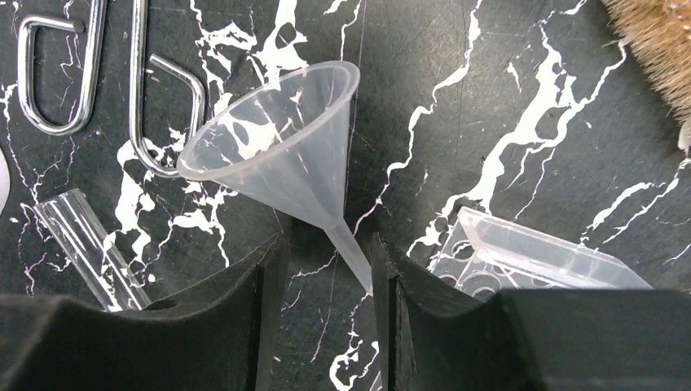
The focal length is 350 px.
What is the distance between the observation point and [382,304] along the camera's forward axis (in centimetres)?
10.3

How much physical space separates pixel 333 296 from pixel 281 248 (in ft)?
0.181

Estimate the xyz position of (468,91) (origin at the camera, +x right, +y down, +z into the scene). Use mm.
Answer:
(47, -41, 134)

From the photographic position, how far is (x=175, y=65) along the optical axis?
0.137 metres

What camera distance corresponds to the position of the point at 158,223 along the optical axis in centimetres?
16.8

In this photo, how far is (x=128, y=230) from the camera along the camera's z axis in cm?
17.1

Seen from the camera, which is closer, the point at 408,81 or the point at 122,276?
the point at 408,81

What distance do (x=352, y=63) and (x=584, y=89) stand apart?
8.7 centimetres

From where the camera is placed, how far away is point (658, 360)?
31 millimetres

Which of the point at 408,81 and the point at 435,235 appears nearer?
the point at 408,81

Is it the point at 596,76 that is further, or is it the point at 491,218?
the point at 491,218

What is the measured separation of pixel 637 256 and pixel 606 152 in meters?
0.053

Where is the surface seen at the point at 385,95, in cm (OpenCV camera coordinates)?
(1.5, -4.0, 13.7)

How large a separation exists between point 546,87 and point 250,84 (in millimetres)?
113

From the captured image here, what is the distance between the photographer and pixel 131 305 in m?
0.189

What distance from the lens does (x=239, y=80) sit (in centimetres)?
13.9

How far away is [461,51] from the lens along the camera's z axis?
0.129m
